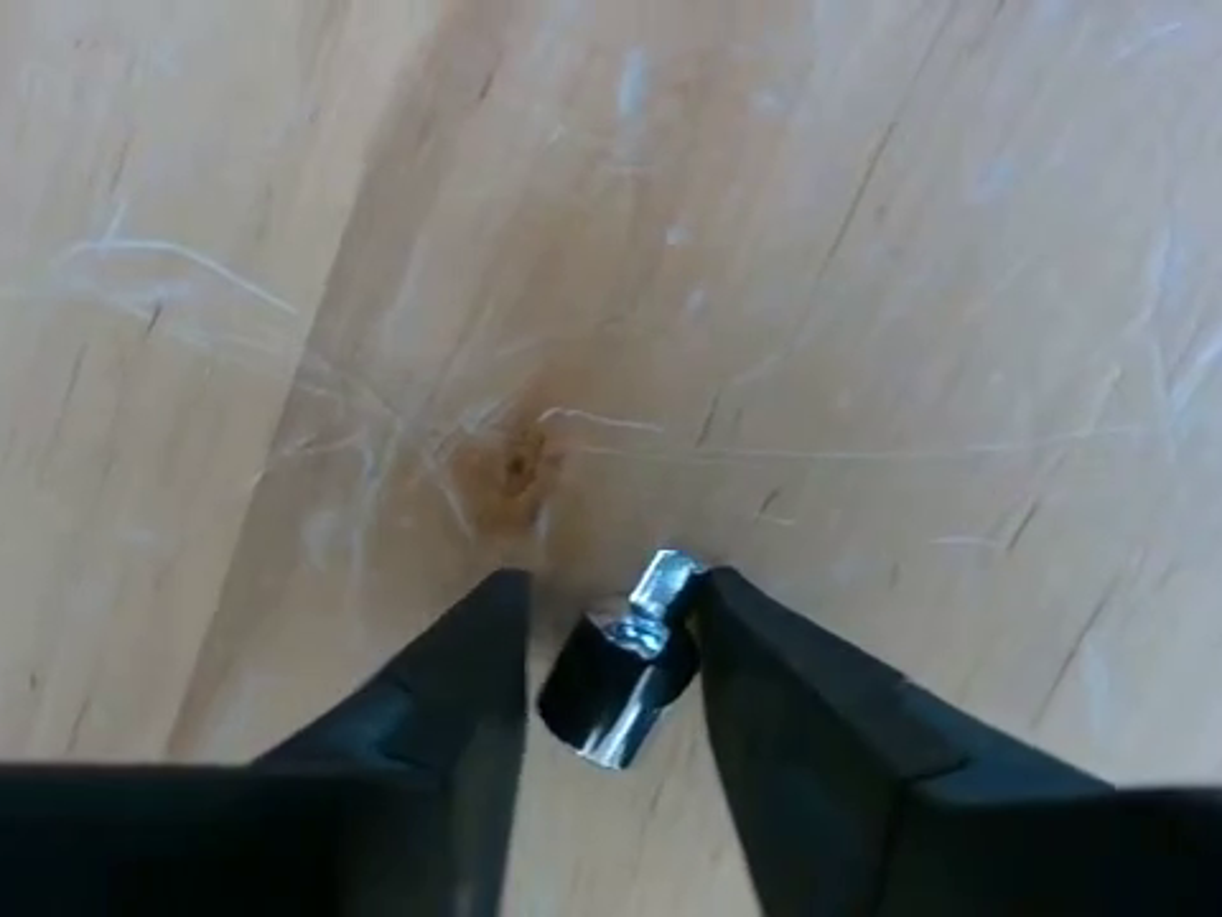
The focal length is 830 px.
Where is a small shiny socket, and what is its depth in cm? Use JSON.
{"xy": [625, 663], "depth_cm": 9.8}
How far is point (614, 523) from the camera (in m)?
0.103
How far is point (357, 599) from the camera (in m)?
0.107
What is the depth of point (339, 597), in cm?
10.7
